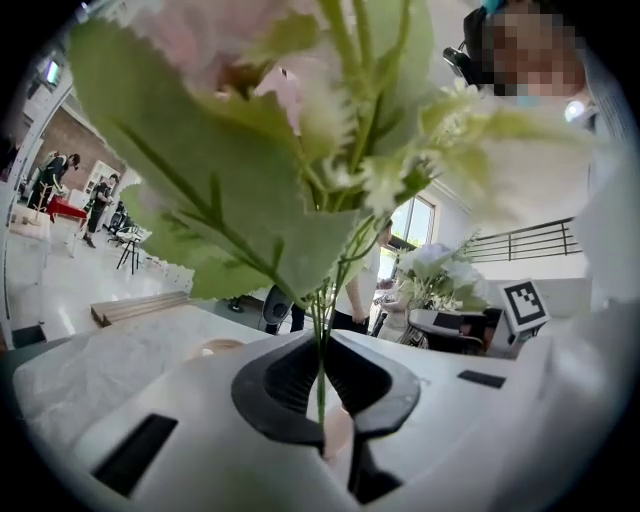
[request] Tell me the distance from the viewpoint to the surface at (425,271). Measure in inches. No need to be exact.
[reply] Roughly 8in
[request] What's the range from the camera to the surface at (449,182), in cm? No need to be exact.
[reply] Roughly 372cm
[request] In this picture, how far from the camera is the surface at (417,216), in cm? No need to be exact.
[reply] Roughly 425cm
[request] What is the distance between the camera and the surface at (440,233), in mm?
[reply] Roughly 4001mm
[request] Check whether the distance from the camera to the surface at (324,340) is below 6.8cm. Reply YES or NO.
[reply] NO
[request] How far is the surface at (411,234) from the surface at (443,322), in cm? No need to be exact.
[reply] Roughly 481cm
